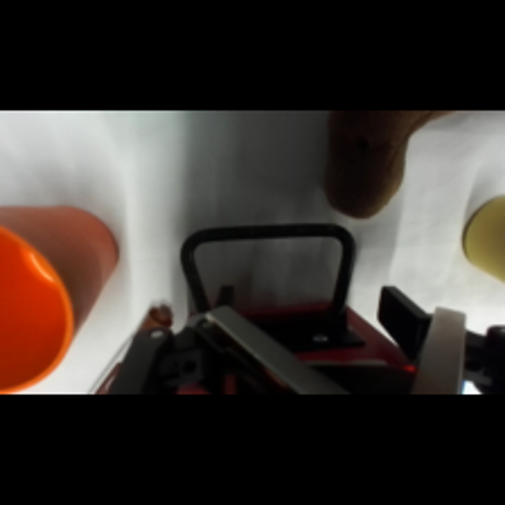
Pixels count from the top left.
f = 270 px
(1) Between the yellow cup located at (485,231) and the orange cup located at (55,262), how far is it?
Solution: 0.253 m.
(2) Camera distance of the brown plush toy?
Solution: 0.144 m.
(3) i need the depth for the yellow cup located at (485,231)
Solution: 0.189 m.
